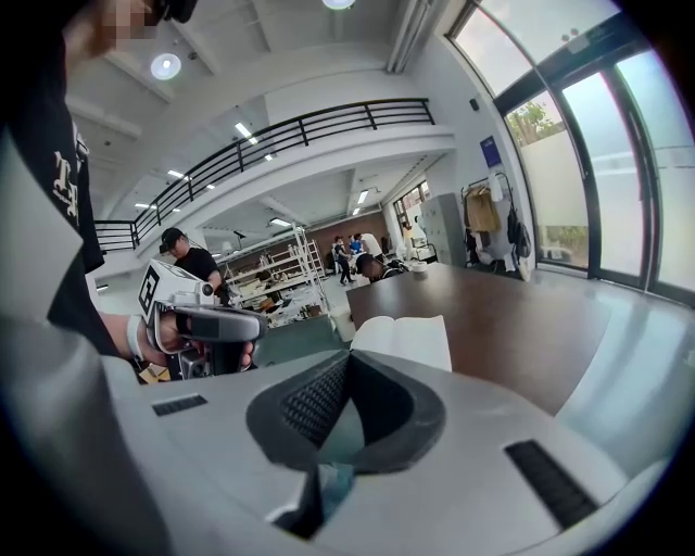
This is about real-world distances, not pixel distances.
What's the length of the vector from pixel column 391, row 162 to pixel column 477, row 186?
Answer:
Roughly 2050 millimeters.
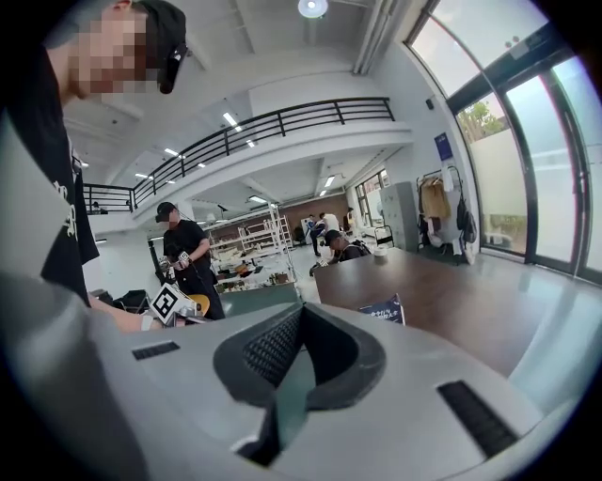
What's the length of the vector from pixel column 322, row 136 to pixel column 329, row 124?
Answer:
Roughly 630 millimeters.
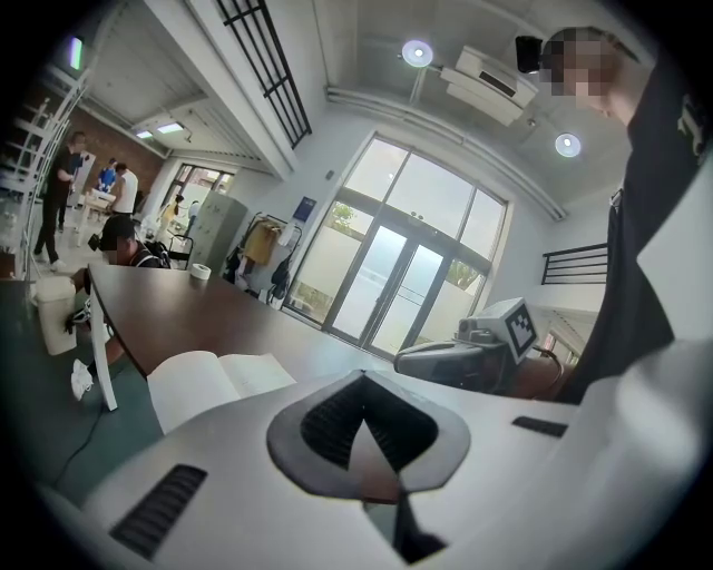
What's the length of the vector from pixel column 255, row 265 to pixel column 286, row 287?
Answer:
Roughly 866 millimeters.
